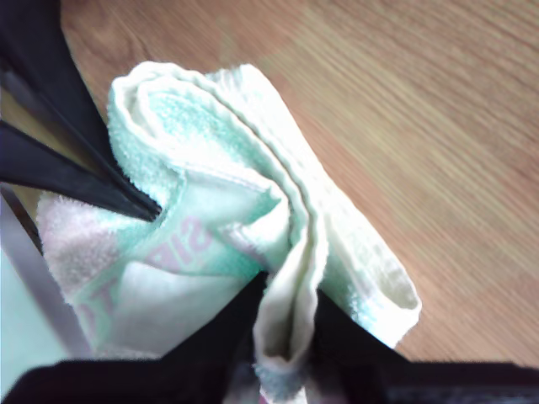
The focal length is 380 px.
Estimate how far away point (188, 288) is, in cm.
12.9
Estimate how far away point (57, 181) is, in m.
0.127
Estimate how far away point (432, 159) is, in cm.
12.4
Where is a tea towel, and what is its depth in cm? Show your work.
Position in the image: (244, 161)
Edges: (85, 334), (321, 165)
Apparent span = √((321 - 85)² + (334 - 165)²) = 290 px
Real span ≈ 10.3 cm
Depth = focal length · real span / apparent span = 380 · 10.3 / 290 = 13.5 cm
